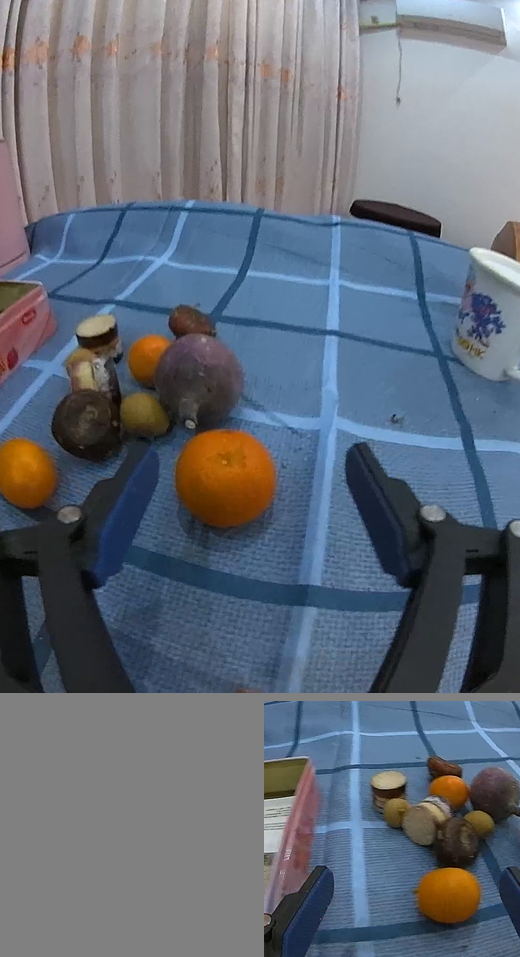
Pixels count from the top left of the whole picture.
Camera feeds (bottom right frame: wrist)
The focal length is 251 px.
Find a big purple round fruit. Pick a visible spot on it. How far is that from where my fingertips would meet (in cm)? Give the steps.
Where the fingertips would meet: at (414, 867), depth ≈ 13.1 cm
Big purple round fruit: at (495, 787), depth ≈ 20.6 cm
Ahead = object depth − fingertip depth = 20.6 − 13.1 = 7.5 cm
Right of the fingertips ≈ 6.9 cm
Down from the fingertips ≈ -4.7 cm
Straight-line distance = √(ahead² + right² + down²) = √(7.5² + 6.9² + (-4.7)²) = 11.2 cm
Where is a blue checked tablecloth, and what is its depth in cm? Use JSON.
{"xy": [412, 717], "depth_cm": 42.0}
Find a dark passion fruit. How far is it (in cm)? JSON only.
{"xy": [456, 844], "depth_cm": 17.6}
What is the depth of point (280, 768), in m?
0.229
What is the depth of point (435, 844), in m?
0.180
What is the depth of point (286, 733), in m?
0.378
